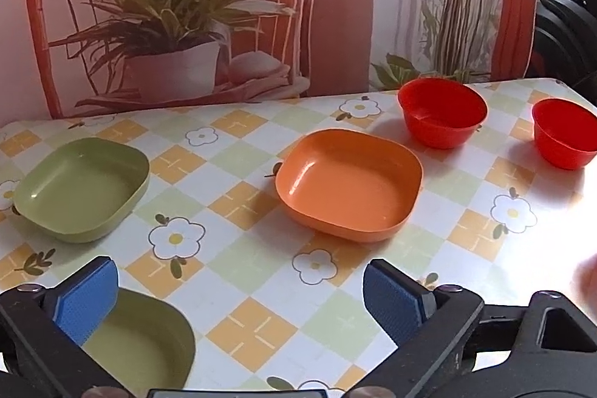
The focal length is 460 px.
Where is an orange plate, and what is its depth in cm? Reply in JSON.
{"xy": [342, 182], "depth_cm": 50.7}
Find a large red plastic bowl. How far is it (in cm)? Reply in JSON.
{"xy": [444, 114], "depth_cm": 58.5}
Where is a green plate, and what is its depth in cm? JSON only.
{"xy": [89, 182], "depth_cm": 53.8}
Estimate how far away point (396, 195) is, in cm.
48.6
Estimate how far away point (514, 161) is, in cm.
51.2
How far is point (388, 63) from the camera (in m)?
0.789
